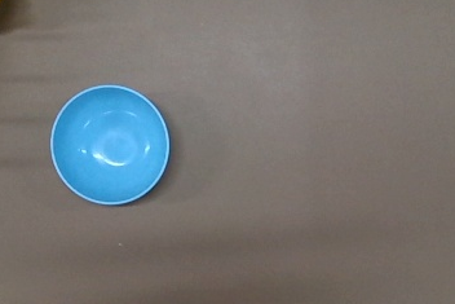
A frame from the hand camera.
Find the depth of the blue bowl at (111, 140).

60.3 centimetres

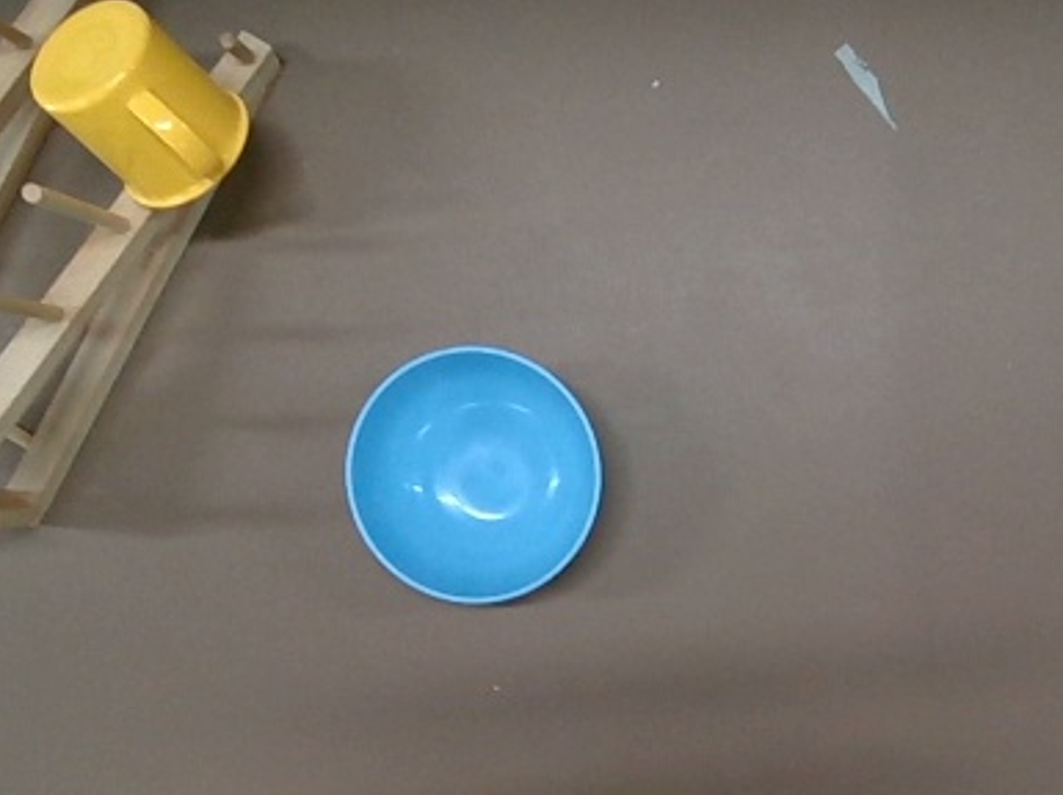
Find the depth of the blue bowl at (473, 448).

59.8 centimetres

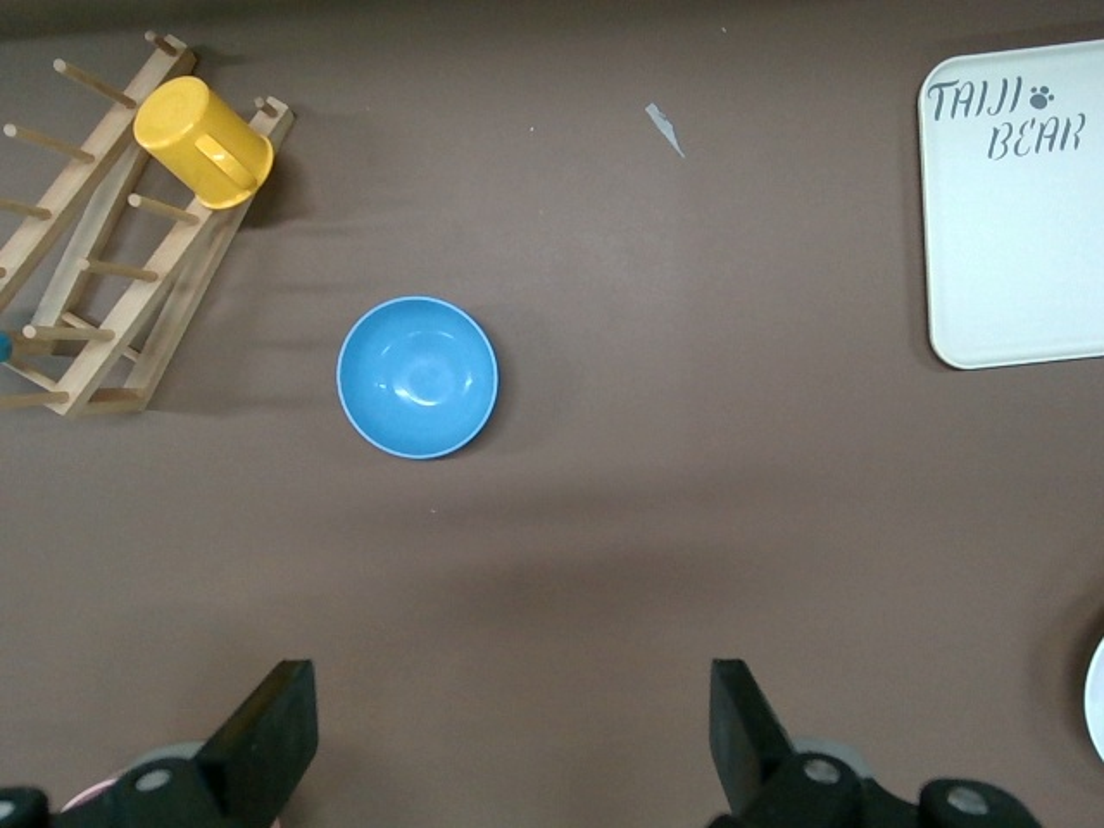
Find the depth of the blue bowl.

59.2 centimetres

